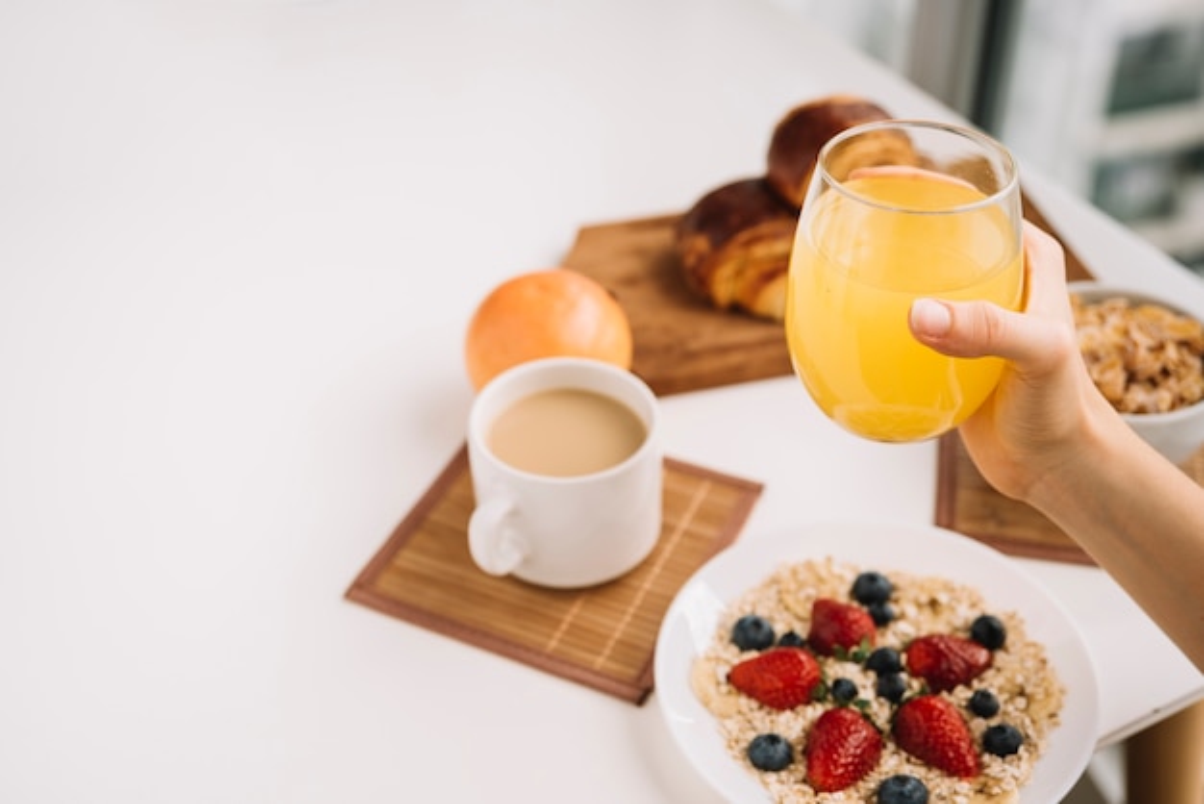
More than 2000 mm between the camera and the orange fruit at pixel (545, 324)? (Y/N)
N

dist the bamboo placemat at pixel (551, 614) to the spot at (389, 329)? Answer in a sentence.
The distance is about 234 mm.

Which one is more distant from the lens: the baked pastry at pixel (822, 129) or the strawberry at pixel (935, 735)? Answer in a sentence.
The baked pastry is the farther one.

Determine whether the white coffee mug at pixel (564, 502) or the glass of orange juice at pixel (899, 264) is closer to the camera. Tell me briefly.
the glass of orange juice

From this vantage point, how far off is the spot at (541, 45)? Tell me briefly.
About 1427 mm from the camera.

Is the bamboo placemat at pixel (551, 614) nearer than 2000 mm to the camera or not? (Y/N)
Y

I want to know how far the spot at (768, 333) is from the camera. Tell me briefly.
Maybe 1086 mm.

